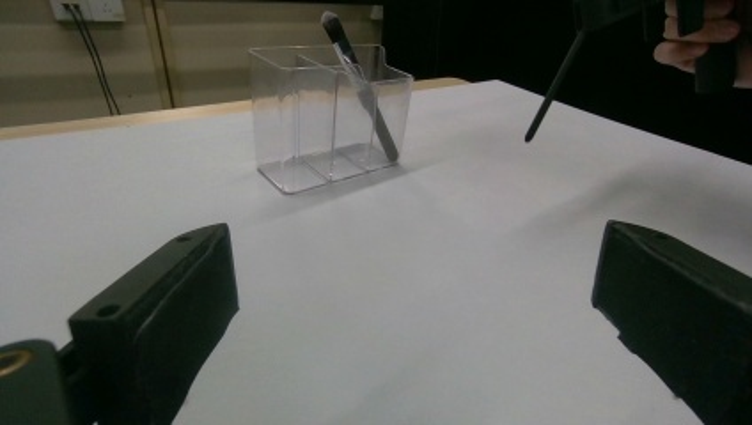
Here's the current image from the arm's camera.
Question: Camera-to-organizer seen at (330, 107) range? Report lengths in cm. Number only.
Answer: 29.1

Question: Looking at the organizer seen at (330, 107), how wide is it? Report lengths in cm. Number only.
Answer: 13.1

